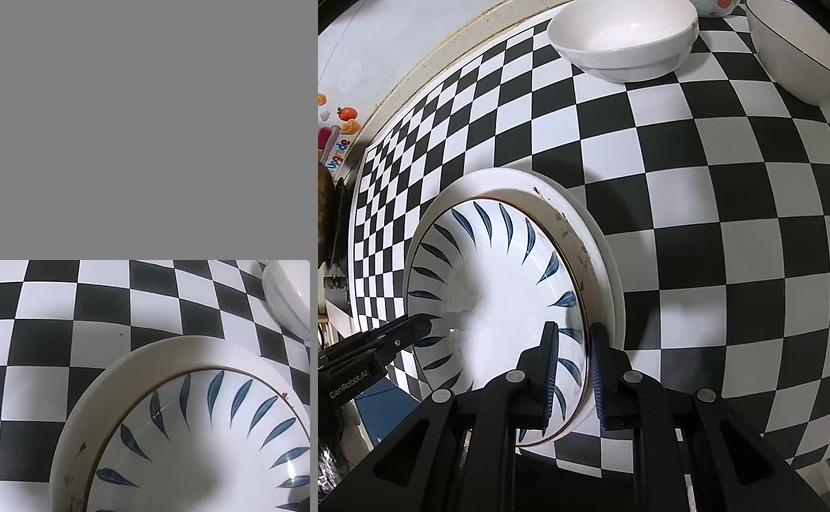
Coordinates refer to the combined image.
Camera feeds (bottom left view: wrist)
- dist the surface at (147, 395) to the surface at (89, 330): 8.1 cm
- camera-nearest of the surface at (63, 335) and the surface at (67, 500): The surface at (67, 500)
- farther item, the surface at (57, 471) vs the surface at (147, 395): The surface at (147, 395)
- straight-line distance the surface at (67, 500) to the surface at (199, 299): 19.9 cm
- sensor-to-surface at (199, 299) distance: 22.5 cm
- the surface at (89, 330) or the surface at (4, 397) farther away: The surface at (89, 330)
